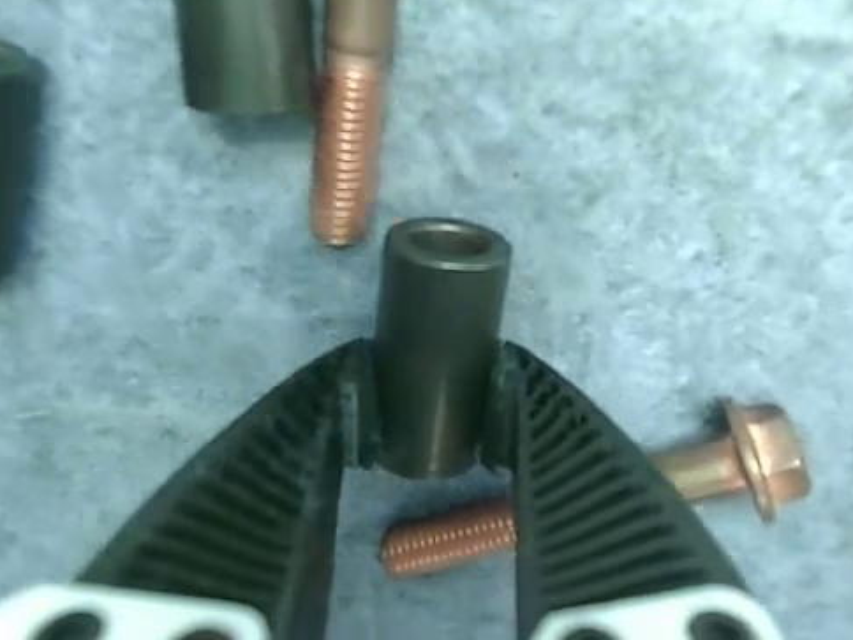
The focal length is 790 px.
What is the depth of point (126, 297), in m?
0.131
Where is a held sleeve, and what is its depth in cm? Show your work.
Location: (445, 297)
Edge pixels: (419, 476), (451, 219)
Span in pixels = sqrt((451 - 419)^2 + (476 - 219)^2) = 259 px
Physical span ≈ 3.7 cm
Distance from the camera = focal length * physical span / span in pixels = 790 * 3.7 / 259 = 11.3 cm
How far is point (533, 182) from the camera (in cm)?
12.2
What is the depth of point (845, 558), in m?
0.145
